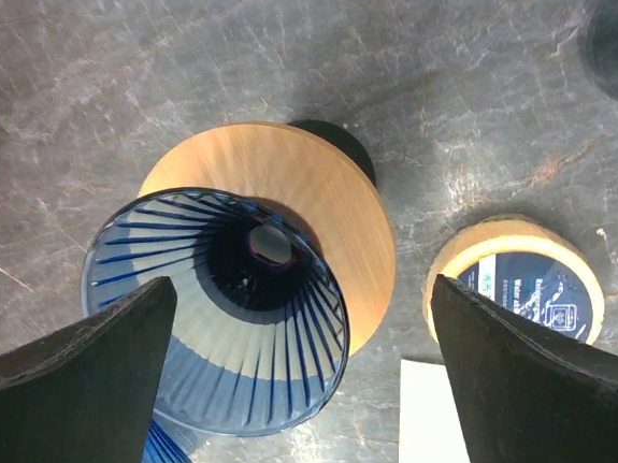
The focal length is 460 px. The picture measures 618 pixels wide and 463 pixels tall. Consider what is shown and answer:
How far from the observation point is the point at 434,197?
0.321 meters

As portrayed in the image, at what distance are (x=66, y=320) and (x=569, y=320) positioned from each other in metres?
0.414

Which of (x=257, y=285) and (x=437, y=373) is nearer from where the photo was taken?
(x=257, y=285)

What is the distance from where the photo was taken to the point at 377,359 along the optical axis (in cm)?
37.4

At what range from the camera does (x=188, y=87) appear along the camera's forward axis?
33.0 cm

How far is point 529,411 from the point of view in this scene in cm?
8.6

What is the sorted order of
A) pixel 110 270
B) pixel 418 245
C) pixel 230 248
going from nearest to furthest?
pixel 110 270, pixel 230 248, pixel 418 245

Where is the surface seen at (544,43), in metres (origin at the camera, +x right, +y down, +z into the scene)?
(0.142, -0.113, 0.277)

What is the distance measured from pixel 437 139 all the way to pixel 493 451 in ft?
0.778

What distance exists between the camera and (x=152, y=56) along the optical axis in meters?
0.328

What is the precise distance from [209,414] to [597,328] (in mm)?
249

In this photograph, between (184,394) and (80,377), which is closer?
(80,377)

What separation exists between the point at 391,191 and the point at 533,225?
0.094 meters

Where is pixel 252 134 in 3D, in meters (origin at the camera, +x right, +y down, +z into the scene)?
(-0.023, -0.038, 0.184)

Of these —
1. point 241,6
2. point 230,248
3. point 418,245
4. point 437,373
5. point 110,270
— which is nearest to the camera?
point 110,270

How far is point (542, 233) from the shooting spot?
0.285 m

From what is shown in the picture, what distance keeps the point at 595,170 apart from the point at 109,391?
30.8 cm

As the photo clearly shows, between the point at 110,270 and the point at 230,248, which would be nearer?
the point at 110,270

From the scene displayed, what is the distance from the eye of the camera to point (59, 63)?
344 mm

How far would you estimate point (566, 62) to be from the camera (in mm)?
278

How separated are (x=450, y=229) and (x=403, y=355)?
0.364 ft

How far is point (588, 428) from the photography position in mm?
68

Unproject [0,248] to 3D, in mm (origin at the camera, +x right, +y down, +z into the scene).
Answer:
(-279, 16, 415)
